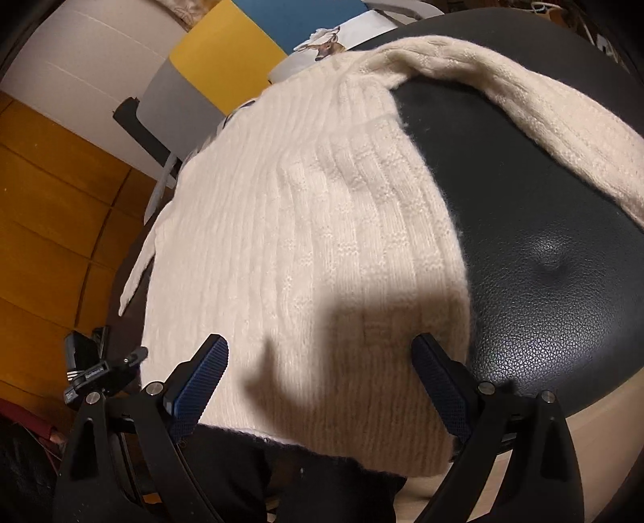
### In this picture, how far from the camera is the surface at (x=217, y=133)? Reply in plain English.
From the viewpoint of this photo, the surface at (x=217, y=133) is 0.773 m away.

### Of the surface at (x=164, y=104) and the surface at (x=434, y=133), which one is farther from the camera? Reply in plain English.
Comparing the surface at (x=164, y=104) and the surface at (x=434, y=133), the more distant object is the surface at (x=164, y=104).

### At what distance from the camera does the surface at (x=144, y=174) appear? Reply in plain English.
The range from the camera to the surface at (x=144, y=174) is 1.345 m.

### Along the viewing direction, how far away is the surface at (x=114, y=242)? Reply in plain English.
Seen from the camera, the surface at (x=114, y=242) lies at a depth of 1.060 m.

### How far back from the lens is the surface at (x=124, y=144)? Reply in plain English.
In this image, the depth of the surface at (x=124, y=144) is roughly 1.092 m.

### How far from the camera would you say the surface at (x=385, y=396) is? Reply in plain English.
Relative to the camera, the surface at (x=385, y=396) sits at a depth of 0.114 m.

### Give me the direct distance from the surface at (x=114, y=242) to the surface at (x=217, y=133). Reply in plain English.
Straight-line distance, the surface at (x=114, y=242) to the surface at (x=217, y=133): 0.906 m.

